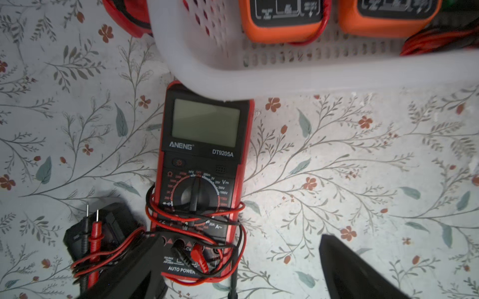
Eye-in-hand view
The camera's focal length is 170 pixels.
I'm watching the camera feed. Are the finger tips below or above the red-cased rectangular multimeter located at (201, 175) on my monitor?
below
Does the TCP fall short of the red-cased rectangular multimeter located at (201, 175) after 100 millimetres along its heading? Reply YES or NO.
NO
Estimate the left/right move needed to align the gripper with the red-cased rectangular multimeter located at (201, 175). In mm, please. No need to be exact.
36 millimetres to the left
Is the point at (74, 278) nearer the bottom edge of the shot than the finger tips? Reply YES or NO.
YES
